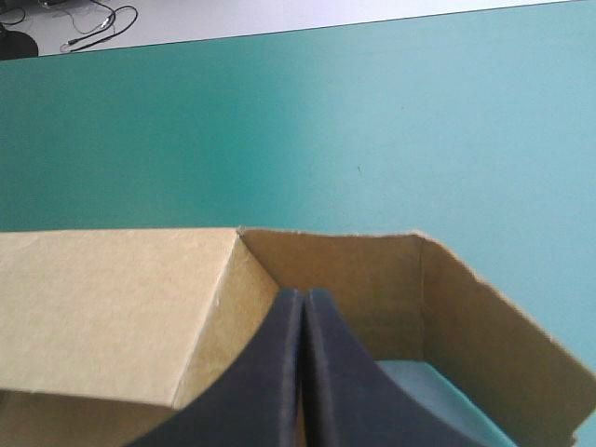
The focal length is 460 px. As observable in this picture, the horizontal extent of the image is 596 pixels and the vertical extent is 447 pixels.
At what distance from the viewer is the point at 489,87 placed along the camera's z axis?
0.492 m

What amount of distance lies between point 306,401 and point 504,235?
36.0cm

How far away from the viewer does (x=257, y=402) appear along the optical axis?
0.070 metres

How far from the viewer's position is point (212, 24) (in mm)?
634

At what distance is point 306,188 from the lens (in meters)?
0.474

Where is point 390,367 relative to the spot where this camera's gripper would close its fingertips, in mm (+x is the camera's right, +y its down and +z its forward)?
(75, 102, 253)

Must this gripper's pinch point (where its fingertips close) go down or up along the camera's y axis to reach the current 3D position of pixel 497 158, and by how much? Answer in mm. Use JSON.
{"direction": "up", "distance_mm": 74}

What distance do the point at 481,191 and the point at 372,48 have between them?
0.736 ft

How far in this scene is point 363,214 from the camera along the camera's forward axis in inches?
17.58

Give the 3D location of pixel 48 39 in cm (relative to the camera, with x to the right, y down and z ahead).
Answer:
(-38.2, -25.0, 71.6)

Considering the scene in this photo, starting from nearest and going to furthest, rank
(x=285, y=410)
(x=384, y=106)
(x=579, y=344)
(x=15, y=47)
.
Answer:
(x=285, y=410)
(x=579, y=344)
(x=384, y=106)
(x=15, y=47)

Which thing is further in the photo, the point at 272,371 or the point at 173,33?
the point at 173,33

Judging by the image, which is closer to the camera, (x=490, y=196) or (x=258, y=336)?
(x=258, y=336)

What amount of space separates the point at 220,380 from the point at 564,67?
0.531m

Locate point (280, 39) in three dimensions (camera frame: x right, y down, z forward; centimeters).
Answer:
(-2.1, -20.8, 59.1)

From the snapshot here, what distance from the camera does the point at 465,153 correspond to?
458mm

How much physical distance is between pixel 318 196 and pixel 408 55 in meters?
0.208

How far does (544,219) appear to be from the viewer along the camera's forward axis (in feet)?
1.346

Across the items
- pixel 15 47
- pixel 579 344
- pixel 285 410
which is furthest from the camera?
pixel 15 47

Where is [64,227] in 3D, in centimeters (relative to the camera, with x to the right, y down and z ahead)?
(-25.7, 2.9, 51.3)

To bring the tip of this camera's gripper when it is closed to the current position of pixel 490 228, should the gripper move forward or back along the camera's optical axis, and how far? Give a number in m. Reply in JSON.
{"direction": "forward", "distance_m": 0.293}

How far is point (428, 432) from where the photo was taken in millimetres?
62

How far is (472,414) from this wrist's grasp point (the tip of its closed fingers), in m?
0.291

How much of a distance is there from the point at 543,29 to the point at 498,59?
6.5cm

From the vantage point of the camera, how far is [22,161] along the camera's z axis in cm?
57.6

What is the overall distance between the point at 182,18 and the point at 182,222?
1.079 feet

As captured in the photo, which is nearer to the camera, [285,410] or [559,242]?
[285,410]
